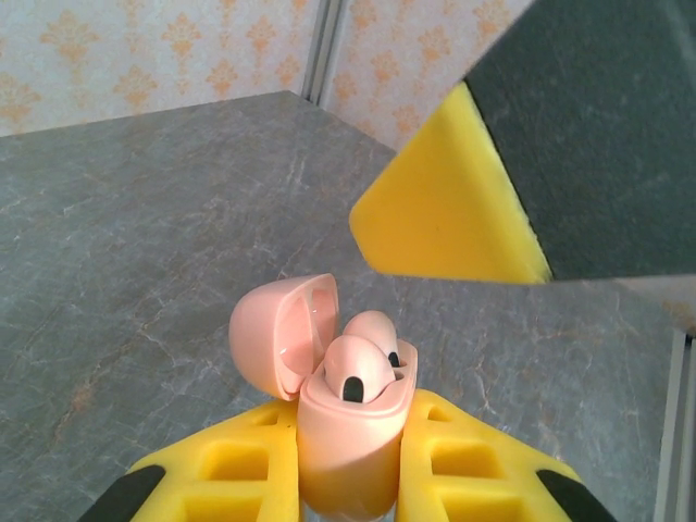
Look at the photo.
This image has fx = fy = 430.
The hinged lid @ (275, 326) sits 74 millimetres from the camera.
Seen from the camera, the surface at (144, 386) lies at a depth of 299 millimetres.
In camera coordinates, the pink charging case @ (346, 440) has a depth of 70 millimetres.
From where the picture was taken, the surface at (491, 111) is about 66 millimetres away.
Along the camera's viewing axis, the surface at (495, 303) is 471 millimetres out.
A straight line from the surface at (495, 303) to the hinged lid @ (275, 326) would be 438 millimetres long.
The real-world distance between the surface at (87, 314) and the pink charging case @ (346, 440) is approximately 328 millimetres.
